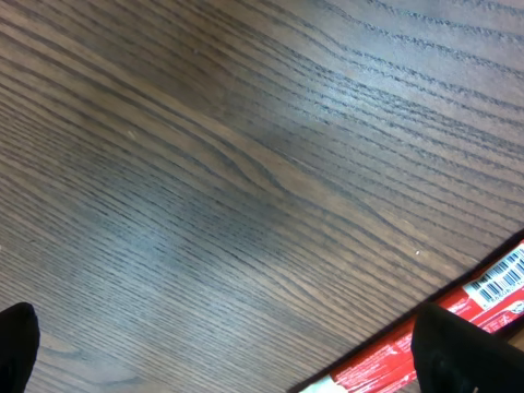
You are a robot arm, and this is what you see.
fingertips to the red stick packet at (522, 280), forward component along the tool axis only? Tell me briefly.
Still 6.2 cm.
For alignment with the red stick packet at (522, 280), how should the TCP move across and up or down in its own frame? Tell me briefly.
You'd move 14.4 cm right and 3.6 cm down.
